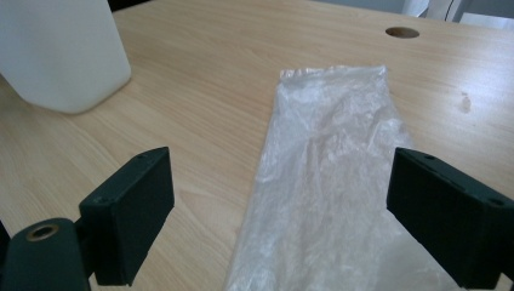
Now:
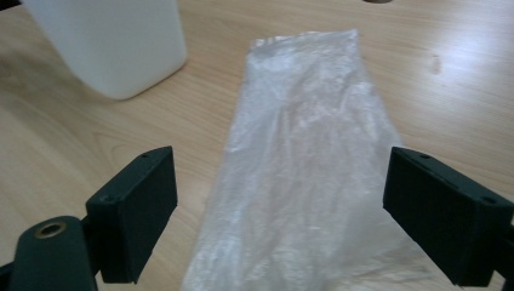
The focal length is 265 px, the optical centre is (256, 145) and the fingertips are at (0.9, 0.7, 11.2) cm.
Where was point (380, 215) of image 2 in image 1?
[416, 261]
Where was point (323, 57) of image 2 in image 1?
[352, 92]
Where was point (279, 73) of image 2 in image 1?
[308, 104]
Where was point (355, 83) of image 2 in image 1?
[385, 119]
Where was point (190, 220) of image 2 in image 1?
[220, 247]
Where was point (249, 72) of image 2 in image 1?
[279, 102]
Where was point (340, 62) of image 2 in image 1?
[369, 98]
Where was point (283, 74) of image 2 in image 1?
[312, 106]
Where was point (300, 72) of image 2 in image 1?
[329, 105]
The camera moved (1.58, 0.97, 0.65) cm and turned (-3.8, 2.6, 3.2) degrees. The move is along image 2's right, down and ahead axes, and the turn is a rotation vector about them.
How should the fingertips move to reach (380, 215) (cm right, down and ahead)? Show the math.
In image 1: (416, 261)
Lens distortion: small, but the shift is too small to rely on once the turn is undone
Depth ≈ 15.9 cm
Right of the camera = (x - centre x) · depth / focal length = (380 - 256) · 15.9 / 265 = 7.4 cm
Down from the camera = (y - centre y) · depth / focal length = (215 - 145) · 15.9 / 265 = 4.2 cm
From the fingertips = (right, down, depth) - fingertips = (7.4, 4.2, 15.9) - (0.9, 0.7, 11.2) = (6.5, 3.5, 4.7) cm
Is that point where the fingertips would close? no
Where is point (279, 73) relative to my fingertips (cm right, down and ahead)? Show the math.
In image 1: (308, 104)
Lens distortion: small, but the shift is too small to rely on once the turn is undone
Depth ≈ 26.0 cm
Right of the camera = (x - centre x) · depth / focal length = (279 - 256) · 26.0 / 265 = 2.3 cm
Down from the camera = (y - centre y) · depth / focal length = (73 - 145) · 26.0 / 265 = -7.1 cm
From the fingertips = (right, down, depth) - fingertips = (2.3, -7.1, 26.0) - (0.9, 0.7, 11.2) = (1.4, -7.8, 14.8) cm
Is that point where the fingertips would close? no
